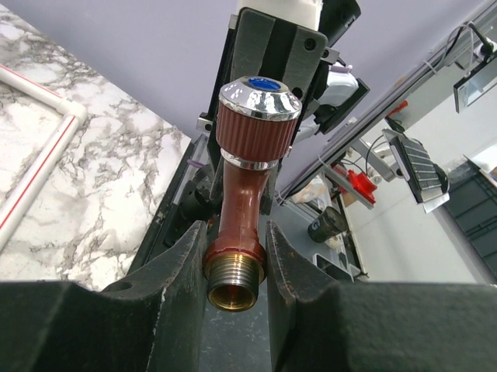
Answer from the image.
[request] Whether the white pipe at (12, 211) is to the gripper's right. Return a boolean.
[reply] false
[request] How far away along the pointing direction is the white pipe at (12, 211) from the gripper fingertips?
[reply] 0.151 metres
